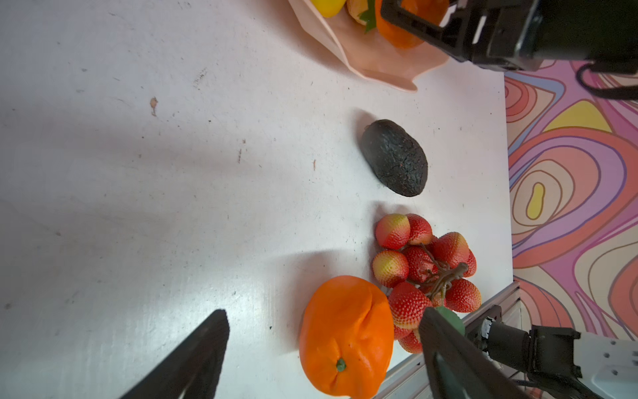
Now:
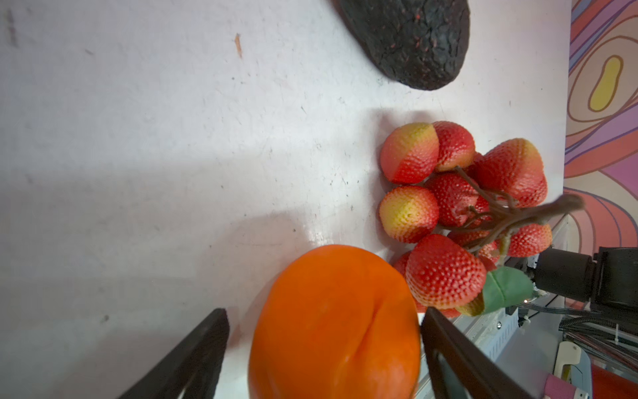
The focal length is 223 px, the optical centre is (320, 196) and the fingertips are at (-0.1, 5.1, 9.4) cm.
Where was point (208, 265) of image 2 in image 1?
[281, 276]
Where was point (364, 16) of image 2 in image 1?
[375, 157]
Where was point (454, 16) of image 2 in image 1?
[419, 166]
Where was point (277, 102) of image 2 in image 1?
[326, 192]
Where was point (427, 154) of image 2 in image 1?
[403, 233]
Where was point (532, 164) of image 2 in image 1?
[462, 248]
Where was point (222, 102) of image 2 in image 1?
[303, 190]
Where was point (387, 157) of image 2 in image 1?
[380, 230]
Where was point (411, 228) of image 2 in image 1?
[391, 276]
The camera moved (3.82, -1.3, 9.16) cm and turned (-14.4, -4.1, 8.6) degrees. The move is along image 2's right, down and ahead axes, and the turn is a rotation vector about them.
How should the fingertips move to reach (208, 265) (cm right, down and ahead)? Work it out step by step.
Match in image 1: (281, 276)
Lens distortion: small
Corrected for the turn = (281, 276) rotated by (14.4, 4.1, -8.6) degrees = (307, 220)
Parallax in x = 307 - 208 = 99 px
Pixels from centre = 307 - 320 = -13 px
Depth = (focal length × move right - pixels from centre × move ahead) / parallax = (223 × 3.82 - (-13) × 9.16) / 99 = (851.86 - (-119.08)) / 99 = 970.94 / 99 = 9.8 cm
Right of the camera ≈ -4.9 cm
Down from the camera ≈ 2.8 cm
From the fingertips = (right, down, depth) - fingertips = (-4.9, 2.8, 9.8) - (-0.1, 5.1, 9.4) = (-4.8, -2.3, 0.4) cm
Would the fingertips close on that exact spot? no
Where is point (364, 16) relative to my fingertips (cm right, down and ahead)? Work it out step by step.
Match in image 1: (375, 157)
Lens distortion: small, but non-square pixels can throw off triangulation
Estimated depth ≈ 11.9 cm
Right of the camera ≈ 2.3 cm
Down from the camera ≈ -9.0 cm
From the fingertips = (right, down, depth) - fingertips = (2.3, -9.0, 11.9) - (-0.1, 5.1, 9.4) = (2.4, -14.1, 2.5) cm
Would the fingertips close on that exact spot? no
